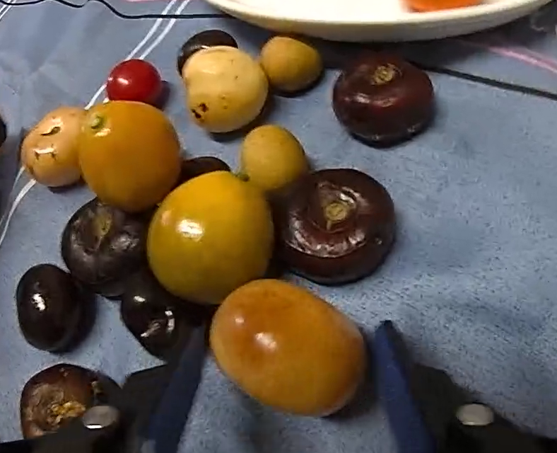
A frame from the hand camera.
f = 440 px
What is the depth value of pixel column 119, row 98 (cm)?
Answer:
20.8 cm
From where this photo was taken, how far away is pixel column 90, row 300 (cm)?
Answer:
17.1 cm
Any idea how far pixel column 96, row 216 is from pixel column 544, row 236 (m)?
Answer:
0.169 m
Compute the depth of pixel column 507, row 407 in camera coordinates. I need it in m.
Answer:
0.108 m
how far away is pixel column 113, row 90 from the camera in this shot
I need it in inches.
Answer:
8.2 in
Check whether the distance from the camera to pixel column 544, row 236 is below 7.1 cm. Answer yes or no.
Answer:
no
